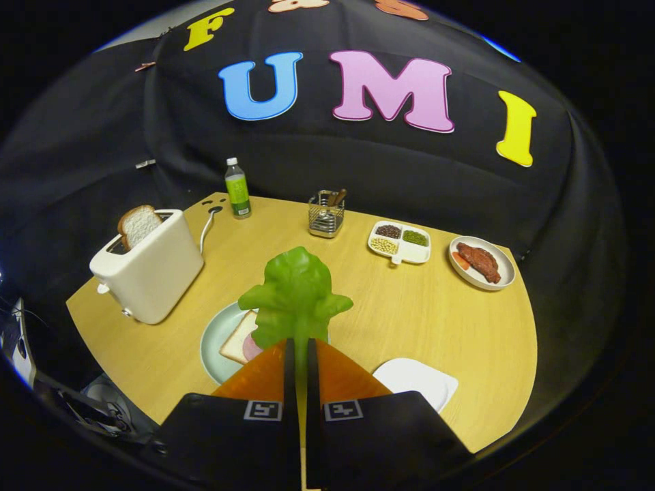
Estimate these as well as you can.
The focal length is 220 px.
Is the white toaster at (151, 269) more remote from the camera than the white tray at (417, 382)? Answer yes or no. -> yes
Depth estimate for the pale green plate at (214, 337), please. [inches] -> approximately 11.1 inches
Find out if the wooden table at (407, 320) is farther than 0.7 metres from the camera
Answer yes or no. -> no
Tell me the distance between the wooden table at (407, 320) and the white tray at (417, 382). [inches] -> approximately 5.2 inches
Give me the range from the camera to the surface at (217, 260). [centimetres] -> approximately 49.0 centimetres
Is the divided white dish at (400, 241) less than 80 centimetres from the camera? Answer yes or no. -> yes
